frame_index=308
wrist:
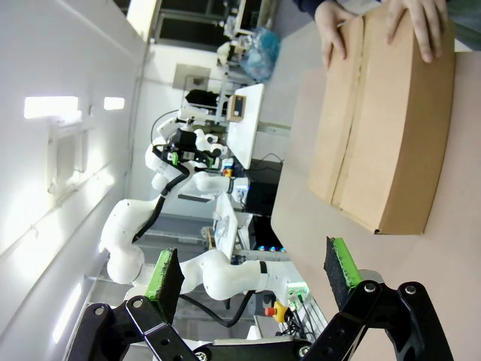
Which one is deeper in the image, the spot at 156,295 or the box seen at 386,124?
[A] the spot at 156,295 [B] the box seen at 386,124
B
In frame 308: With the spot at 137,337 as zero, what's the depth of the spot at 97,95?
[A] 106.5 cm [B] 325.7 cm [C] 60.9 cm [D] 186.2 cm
B
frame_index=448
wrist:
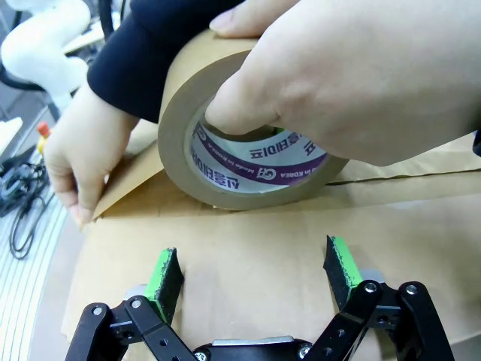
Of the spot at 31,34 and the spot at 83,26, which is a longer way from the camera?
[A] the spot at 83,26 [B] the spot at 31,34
A
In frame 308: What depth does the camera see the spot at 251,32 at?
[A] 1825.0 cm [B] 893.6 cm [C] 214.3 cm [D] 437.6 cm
D
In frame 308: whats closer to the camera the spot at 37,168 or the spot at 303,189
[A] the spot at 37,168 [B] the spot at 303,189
B
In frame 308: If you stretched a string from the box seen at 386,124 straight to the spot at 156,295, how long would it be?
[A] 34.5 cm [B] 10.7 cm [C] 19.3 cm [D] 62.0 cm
A
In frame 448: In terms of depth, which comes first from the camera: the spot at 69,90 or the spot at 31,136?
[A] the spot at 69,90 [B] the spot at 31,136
A
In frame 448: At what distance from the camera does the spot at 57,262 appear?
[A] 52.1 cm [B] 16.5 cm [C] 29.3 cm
C
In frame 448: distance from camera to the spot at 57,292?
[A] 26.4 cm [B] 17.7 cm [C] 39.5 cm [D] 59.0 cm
A
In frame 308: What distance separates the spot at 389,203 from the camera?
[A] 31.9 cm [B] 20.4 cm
A
